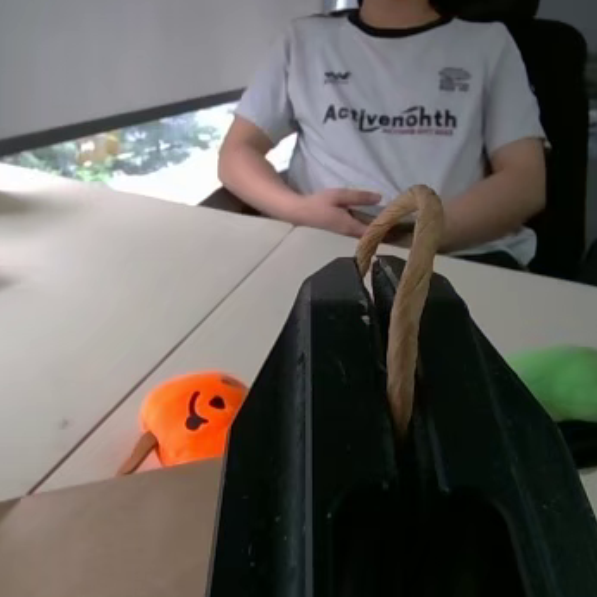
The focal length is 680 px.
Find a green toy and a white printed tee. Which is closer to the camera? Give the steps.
Green toy: at (578, 383), depth ≈ 24.8 cm
White printed tee: at (390, 111), depth ≈ 105.0 cm
Compare the depths: 24.8 < 105.0
Answer: green toy
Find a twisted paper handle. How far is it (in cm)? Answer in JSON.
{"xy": [421, 201], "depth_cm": 7.6}
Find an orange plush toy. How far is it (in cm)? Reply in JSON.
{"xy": [187, 416], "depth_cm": 33.0}
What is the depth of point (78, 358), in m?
0.439
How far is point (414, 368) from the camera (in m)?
0.067
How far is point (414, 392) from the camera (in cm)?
6.6
